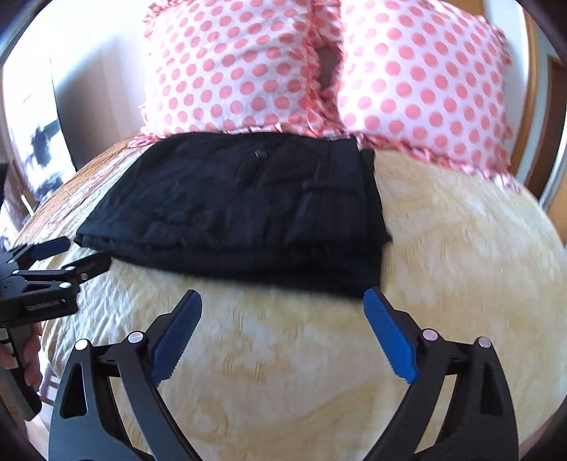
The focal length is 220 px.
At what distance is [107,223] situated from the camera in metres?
0.166

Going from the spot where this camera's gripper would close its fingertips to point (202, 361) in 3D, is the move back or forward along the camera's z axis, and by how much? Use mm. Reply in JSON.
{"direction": "back", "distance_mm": 19}

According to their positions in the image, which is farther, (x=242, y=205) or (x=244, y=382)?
(x=242, y=205)

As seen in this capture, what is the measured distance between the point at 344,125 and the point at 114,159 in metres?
0.509

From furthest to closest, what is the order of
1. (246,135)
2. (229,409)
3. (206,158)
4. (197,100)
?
(197,100)
(246,135)
(206,158)
(229,409)

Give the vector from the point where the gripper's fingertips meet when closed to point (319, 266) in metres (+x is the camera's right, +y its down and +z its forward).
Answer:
(0.022, -0.013, 0.010)

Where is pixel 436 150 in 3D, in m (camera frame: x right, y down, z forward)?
(0.267, -0.140, 0.294)

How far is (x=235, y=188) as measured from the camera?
0.189 meters

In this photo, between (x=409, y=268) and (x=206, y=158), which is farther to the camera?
(x=206, y=158)

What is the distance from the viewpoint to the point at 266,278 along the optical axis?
14.2cm

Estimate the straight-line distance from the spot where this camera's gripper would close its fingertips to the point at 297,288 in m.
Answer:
0.021

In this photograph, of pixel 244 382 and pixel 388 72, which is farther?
pixel 388 72

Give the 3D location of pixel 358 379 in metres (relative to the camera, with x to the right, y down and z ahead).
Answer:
(0.043, 0.085, 0.099)

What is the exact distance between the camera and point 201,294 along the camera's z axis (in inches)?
5.75

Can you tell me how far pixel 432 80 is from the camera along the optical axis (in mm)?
222

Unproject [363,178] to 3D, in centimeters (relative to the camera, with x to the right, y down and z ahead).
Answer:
(7.1, -4.7, 18.2)

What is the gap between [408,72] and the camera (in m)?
0.233

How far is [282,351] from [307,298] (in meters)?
0.041

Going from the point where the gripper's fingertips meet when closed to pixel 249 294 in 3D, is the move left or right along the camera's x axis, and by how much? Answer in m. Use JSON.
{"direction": "left", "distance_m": 0.024}

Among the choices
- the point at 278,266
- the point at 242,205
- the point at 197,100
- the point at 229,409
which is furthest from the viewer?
the point at 197,100

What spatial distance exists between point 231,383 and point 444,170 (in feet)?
1.288

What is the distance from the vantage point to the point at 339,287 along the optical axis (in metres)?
0.138

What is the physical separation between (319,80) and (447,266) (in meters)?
0.412

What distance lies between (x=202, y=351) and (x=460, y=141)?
1.454ft

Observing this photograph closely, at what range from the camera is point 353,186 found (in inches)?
6.66

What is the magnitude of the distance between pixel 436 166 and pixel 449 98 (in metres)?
0.124

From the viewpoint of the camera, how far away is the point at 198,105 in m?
0.359
